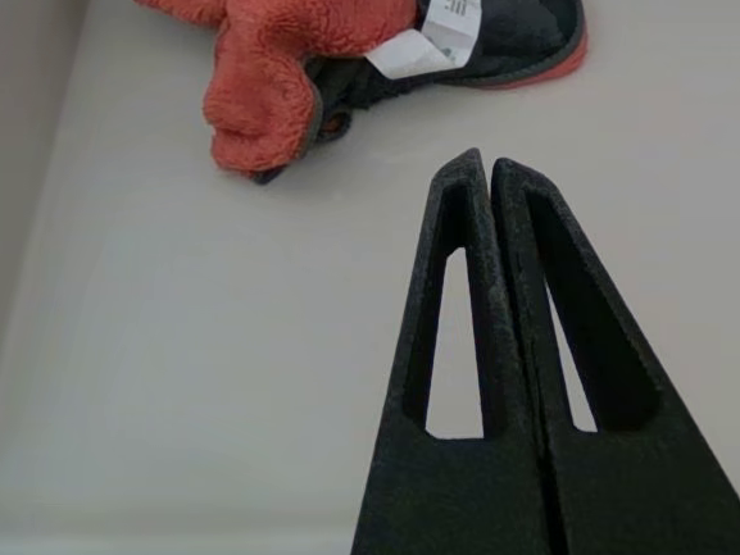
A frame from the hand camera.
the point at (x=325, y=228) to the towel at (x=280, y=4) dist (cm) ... 8.0
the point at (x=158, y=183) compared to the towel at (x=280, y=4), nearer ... towel at (x=280, y=4)
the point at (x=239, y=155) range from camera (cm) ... 29.1
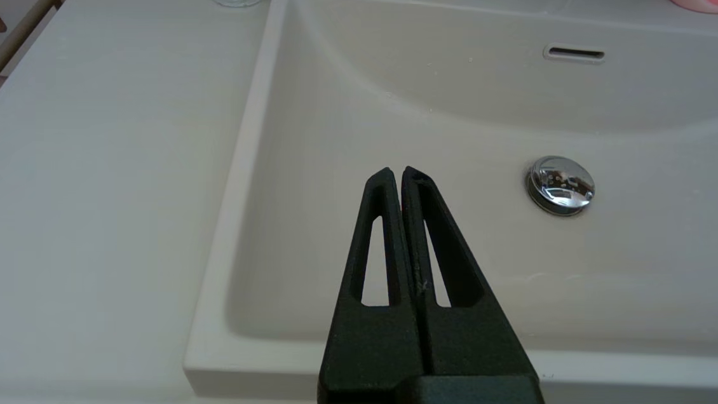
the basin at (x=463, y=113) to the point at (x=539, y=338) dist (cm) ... 24.8
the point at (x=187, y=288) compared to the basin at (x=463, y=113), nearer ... point at (x=187, y=288)
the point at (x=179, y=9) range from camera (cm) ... 43.3
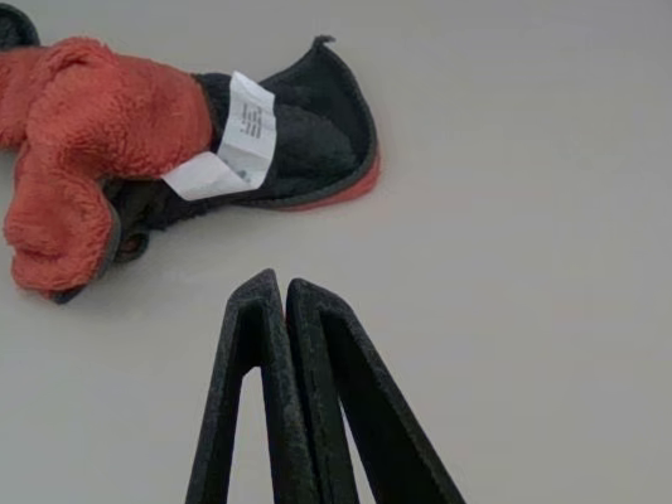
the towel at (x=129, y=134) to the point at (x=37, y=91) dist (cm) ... 3.6
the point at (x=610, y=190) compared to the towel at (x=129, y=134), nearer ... towel at (x=129, y=134)
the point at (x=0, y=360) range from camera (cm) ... 28.0
